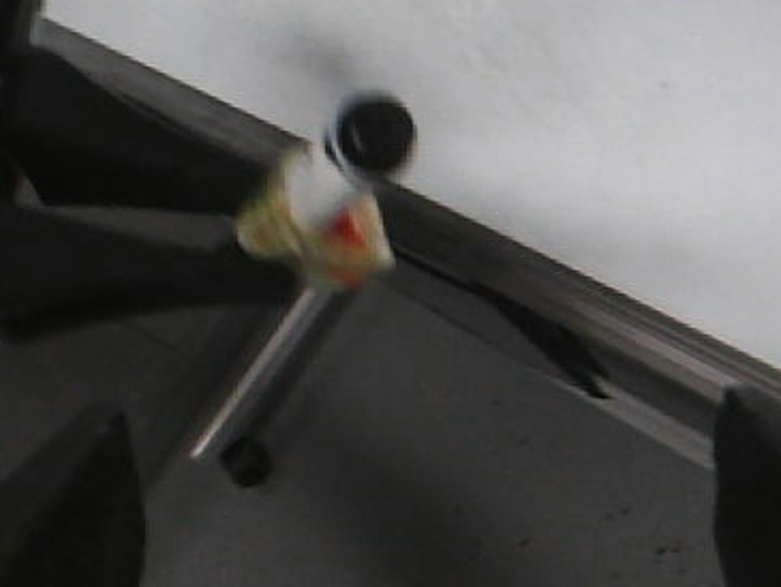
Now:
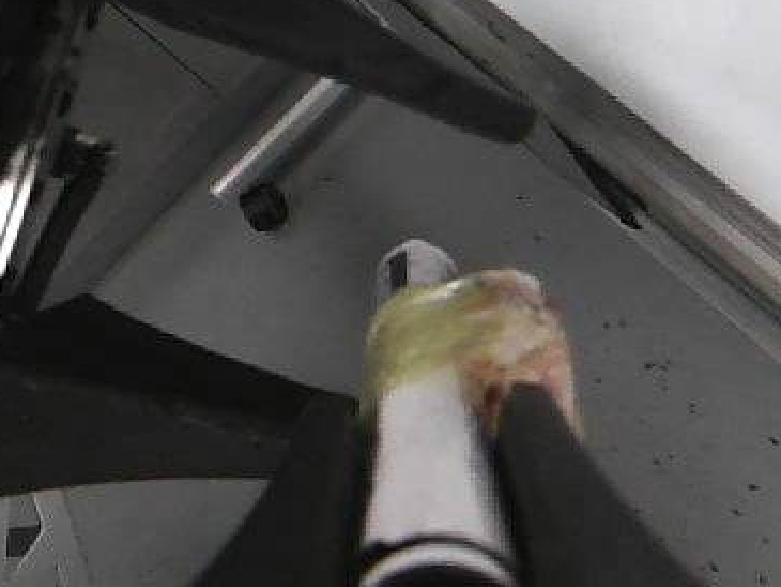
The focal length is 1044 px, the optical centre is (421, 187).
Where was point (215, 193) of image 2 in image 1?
[194, 457]
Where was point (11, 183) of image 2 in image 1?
moved
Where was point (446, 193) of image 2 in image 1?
[424, 414]
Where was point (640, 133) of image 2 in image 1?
[546, 269]
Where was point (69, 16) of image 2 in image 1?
moved
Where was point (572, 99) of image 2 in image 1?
[483, 254]
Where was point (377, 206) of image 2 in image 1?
[359, 441]
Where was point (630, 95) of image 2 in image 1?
[530, 238]
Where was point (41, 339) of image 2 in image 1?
moved
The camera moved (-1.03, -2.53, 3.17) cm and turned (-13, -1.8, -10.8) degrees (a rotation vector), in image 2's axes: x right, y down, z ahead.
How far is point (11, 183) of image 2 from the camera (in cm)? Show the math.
Match in image 1: it moved, so can't triangulate
Depth by eye: about 17.2 cm
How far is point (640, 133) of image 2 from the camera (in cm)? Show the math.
Match in image 1: (546, 269)
Lens distortion: small
Corrected for the turn = (546, 269) rotated by (13, 1.8, 10.8) degrees = (585, 58)
Parallax in y = 58 - 133 = -75 px
Pixels from centre = 58 - 187 = -129 px
Depth = (focal length * move down - pixels from centre * move ahead) / parallax = (1044 * (-2.53) - (-129) * 3.17) / (-75) = (-2641.32 - (-408.93)) / (-75) = -2232.39 / (-75) = 29.8 cm
